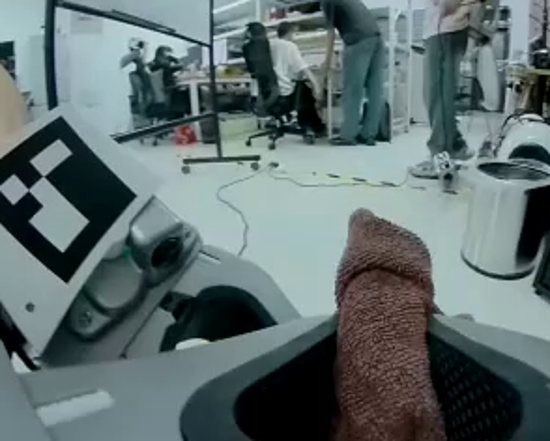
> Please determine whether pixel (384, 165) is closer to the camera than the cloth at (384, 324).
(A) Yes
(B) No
B
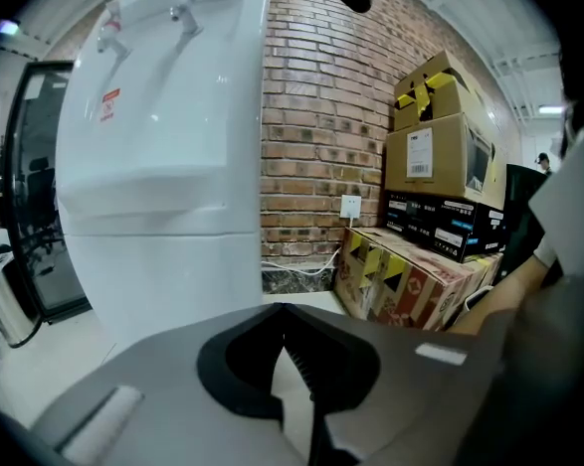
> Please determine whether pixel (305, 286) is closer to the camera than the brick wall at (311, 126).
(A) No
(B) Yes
A
